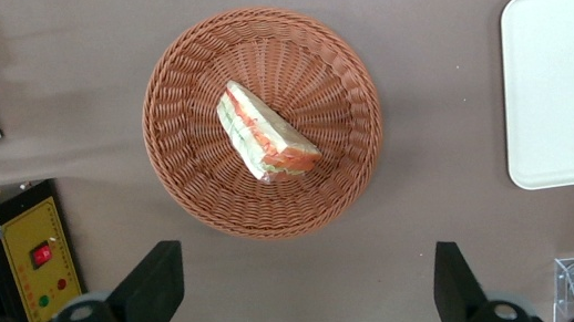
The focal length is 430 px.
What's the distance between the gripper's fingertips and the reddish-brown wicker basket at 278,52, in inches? Roughly 16.4in
